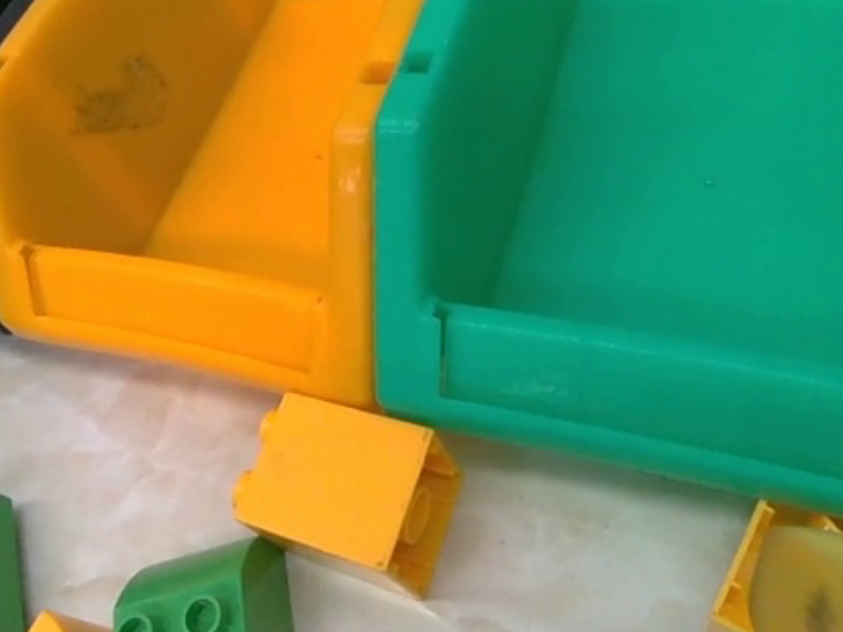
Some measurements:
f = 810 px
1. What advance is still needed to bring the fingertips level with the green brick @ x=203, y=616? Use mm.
52
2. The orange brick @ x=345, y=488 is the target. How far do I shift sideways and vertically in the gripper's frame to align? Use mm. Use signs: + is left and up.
(2, -46)
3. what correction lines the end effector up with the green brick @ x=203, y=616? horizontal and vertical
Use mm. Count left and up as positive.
(33, -68)
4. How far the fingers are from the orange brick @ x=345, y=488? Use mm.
80
